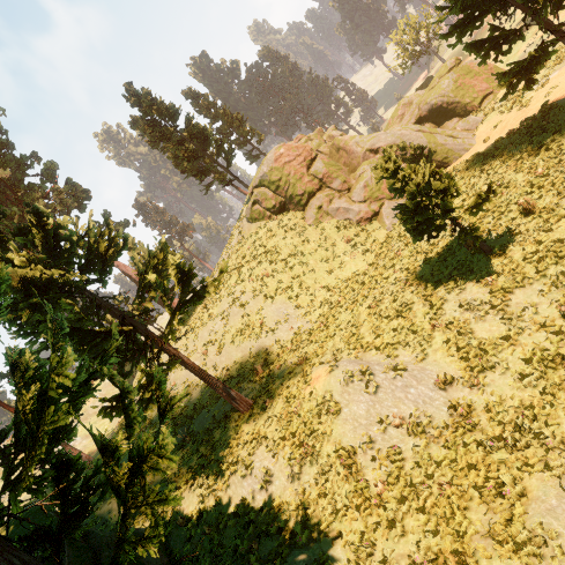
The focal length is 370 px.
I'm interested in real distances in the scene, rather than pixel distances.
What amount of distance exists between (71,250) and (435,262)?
17246 millimetres

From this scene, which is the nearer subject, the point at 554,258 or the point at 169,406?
the point at 169,406

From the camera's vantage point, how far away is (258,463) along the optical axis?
14191 millimetres

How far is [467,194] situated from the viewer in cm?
2049

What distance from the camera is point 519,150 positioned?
2019cm

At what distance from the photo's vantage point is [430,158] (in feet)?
80.9

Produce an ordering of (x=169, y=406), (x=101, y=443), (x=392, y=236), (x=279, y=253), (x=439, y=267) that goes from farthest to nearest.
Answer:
(x=279, y=253) → (x=392, y=236) → (x=439, y=267) → (x=169, y=406) → (x=101, y=443)

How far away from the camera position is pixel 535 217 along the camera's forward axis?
1602 centimetres

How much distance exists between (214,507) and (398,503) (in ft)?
25.3

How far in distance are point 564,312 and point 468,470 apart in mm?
6376

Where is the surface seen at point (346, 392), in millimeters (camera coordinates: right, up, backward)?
(2389, -4185, -13882)

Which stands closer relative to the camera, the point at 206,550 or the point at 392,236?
the point at 206,550

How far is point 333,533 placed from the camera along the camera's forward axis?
1055 centimetres

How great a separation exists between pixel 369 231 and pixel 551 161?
11.5 m

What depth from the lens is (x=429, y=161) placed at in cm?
2480

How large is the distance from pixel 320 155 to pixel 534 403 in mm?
24267

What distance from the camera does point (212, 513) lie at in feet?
46.5

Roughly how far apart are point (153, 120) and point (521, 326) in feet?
121

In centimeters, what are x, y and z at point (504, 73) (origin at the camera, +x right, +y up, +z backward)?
(1058, 995, -1879)

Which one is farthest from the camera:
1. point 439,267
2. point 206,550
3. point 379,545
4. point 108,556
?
point 439,267

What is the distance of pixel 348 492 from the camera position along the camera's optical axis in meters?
11.2

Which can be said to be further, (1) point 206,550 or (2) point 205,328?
(2) point 205,328

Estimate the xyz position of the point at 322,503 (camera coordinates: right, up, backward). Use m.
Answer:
(1.30, -7.16, -11.61)
